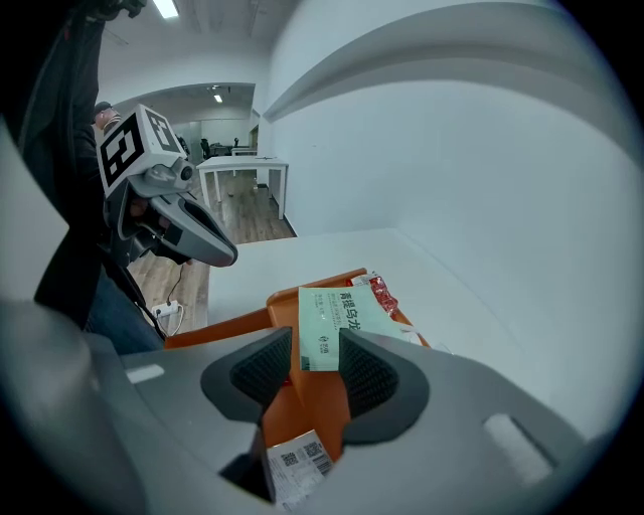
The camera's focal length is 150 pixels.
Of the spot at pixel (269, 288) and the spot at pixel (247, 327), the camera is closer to the spot at pixel (247, 327).
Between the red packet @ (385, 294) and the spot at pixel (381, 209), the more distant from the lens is the spot at pixel (381, 209).
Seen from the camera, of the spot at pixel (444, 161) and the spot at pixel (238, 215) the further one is the spot at pixel (238, 215).
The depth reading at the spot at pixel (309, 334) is 12.3 centimetres.
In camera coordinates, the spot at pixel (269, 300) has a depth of 15.6 centimetres.
